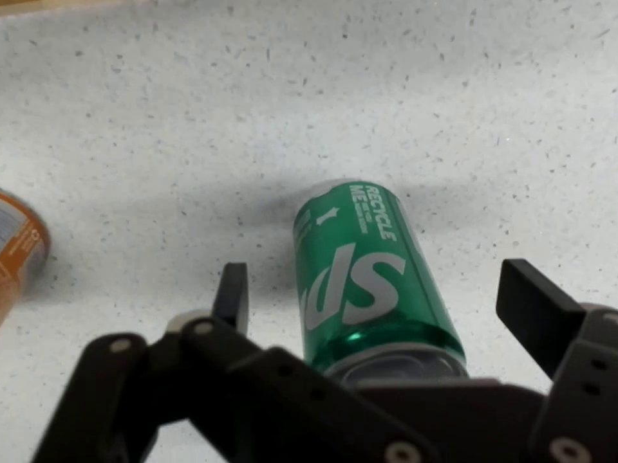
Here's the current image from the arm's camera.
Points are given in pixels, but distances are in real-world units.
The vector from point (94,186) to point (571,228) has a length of 0.25 m.
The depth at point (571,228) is 0.26 m.
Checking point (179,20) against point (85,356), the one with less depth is point (85,356).
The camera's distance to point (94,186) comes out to 0.23 m.
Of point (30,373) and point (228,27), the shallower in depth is point (228,27).
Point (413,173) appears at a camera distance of 0.23 m.
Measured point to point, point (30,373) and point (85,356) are 0.26 m apart.
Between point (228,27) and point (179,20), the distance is 0.02 m.
